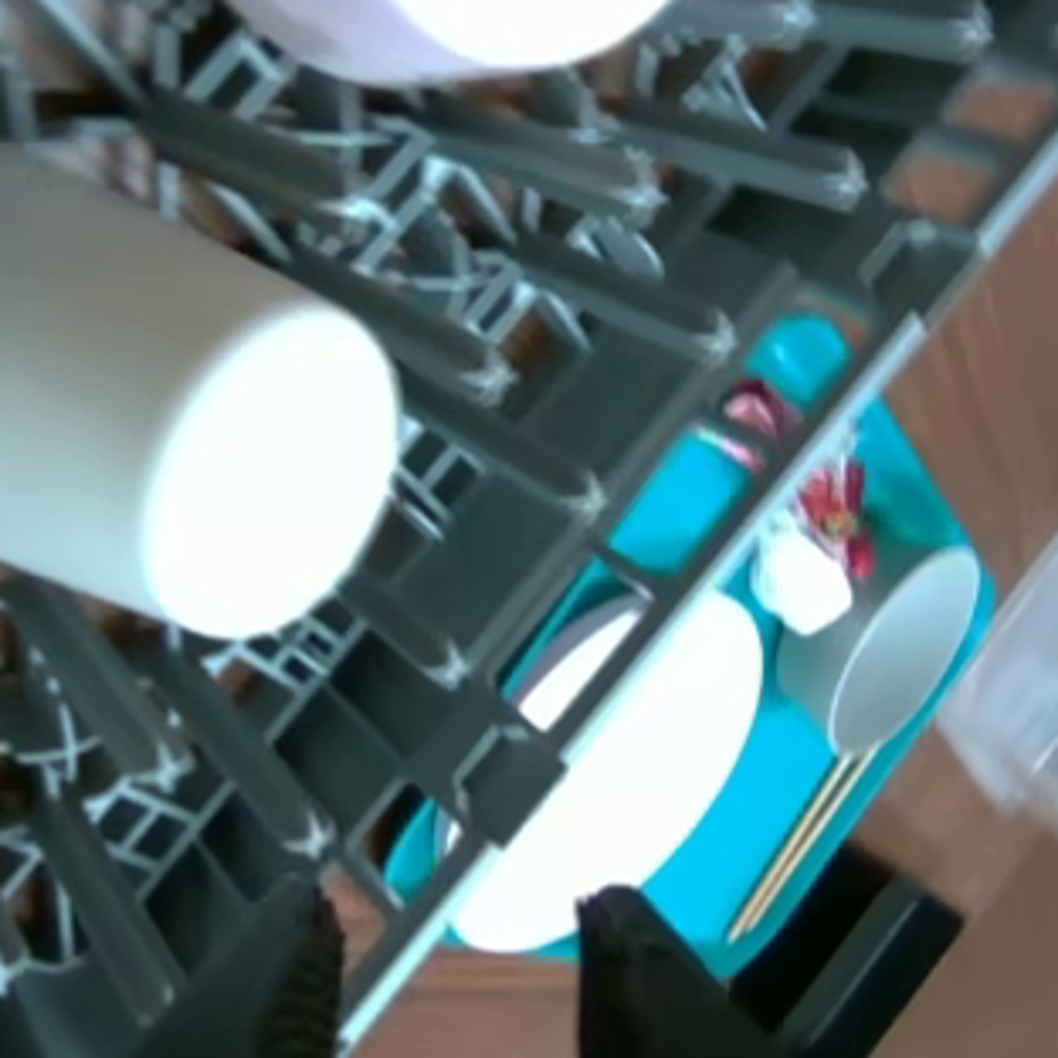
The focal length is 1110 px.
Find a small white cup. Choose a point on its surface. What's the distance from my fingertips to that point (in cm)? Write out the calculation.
Where the fingertips would meet: at (450, 930), depth ≈ 9.5 cm
Small white cup: at (76, 388), depth ≈ 16.3 cm
Forward = object depth - fingertip depth = 16.3 - 9.5 = 6.8 cm
Right of the fingertips ≈ -5.6 cm
Down from the fingertips ≈ -5.6 cm
Straight-line distance = √(forward² + right² + down²) = √(6.8² + (-5.6)² + (-5.6)²) = 10.4 cm
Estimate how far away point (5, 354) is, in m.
0.167
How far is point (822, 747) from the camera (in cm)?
66.8
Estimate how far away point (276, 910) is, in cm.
8.5
